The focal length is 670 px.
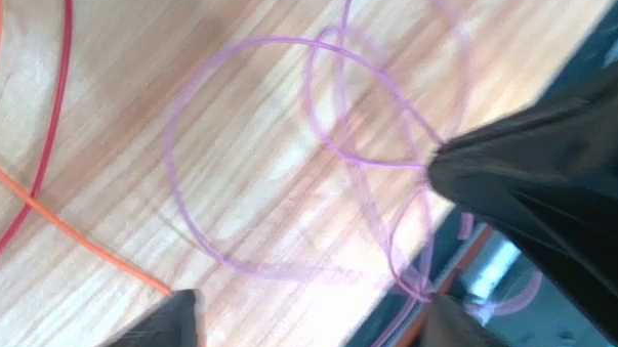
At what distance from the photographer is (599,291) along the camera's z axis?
170 millimetres

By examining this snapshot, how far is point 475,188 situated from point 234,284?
0.304 ft

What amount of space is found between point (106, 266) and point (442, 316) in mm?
119

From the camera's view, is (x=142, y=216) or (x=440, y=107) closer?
(x=142, y=216)

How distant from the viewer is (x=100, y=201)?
0.659ft

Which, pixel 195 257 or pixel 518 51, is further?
pixel 518 51

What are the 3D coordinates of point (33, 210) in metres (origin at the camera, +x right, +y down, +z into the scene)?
(-0.079, 0.011, 0.191)

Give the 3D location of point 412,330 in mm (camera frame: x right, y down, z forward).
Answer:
(45, 69, 288)

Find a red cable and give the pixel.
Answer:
(65, 53)

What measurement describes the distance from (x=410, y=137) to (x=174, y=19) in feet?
0.342

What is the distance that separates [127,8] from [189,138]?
43mm

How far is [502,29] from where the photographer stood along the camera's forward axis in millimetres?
280

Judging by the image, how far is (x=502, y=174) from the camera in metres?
0.165

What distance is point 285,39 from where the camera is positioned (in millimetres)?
226

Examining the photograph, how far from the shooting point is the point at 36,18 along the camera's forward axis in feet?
0.604

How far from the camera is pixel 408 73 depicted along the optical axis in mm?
258

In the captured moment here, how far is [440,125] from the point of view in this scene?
27.1 cm

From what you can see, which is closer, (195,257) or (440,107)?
(195,257)

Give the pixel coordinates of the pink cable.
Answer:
[266,41]
